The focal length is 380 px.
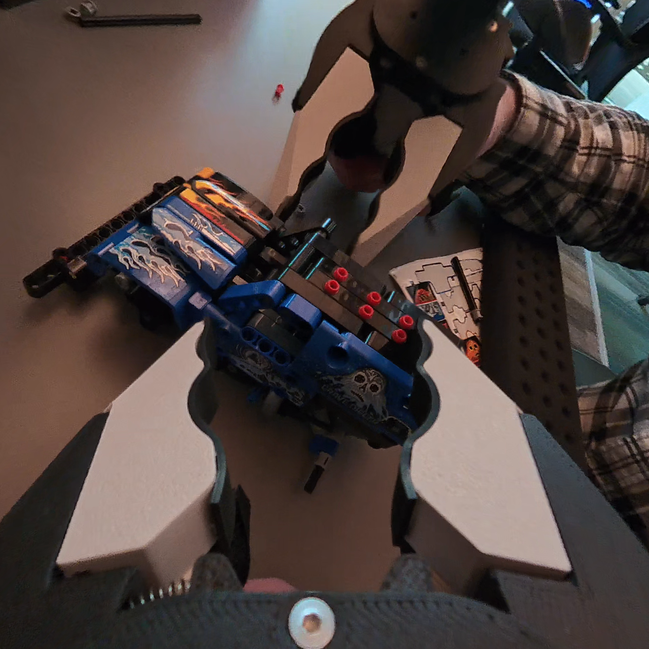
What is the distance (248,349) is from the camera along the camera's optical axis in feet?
0.494

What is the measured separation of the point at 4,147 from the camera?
0.197 metres

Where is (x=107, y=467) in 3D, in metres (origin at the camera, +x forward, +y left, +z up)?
(0.072, 0.044, -0.029)

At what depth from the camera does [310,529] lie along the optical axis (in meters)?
0.183

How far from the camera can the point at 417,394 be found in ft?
0.342

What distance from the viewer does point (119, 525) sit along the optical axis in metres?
0.061

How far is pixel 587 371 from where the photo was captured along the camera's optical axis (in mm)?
543

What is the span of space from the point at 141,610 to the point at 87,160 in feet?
0.782

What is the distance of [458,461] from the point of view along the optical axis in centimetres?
7.5

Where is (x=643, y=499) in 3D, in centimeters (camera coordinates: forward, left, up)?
(27.5, -23.6, -13.3)

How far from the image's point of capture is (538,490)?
6.9cm

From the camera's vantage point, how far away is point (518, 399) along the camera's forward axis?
275 mm

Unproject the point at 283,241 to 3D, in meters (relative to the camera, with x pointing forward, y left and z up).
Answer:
(0.174, 0.019, 0.035)

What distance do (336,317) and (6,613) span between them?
11.2 centimetres
